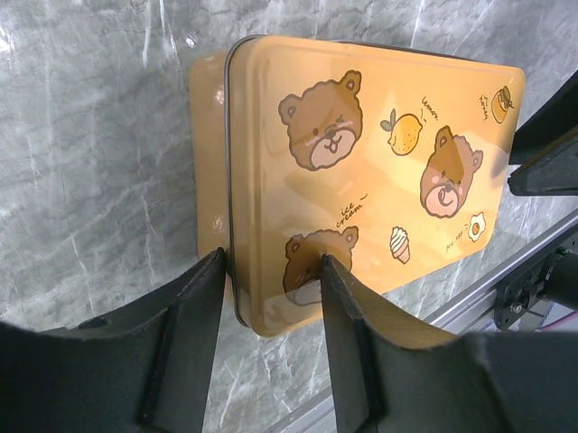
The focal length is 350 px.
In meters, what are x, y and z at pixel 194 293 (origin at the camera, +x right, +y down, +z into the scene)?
(-0.026, 0.021, 0.099)

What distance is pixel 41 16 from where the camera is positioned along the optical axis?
12.7 cm

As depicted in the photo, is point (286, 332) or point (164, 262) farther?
point (164, 262)

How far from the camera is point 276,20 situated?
0.17 m

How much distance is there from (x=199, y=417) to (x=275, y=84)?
4.32 inches

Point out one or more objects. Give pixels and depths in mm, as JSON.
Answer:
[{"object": "tin", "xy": [361, 162], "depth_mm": 151}]

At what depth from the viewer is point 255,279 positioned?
13.7 cm

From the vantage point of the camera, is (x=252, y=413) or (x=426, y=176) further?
(x=252, y=413)

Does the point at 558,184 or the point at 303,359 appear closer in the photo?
the point at 558,184

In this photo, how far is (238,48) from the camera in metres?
0.12

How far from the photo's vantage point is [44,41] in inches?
5.08

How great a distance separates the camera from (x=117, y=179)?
155mm

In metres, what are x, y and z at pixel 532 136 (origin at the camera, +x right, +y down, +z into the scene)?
(0.155, -0.052, 0.222)

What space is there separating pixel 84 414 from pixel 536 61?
38.7 centimetres

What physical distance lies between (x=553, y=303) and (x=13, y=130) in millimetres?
539

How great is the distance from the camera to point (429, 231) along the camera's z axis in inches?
7.53

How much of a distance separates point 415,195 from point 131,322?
14.5cm

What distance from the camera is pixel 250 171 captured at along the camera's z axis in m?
0.12
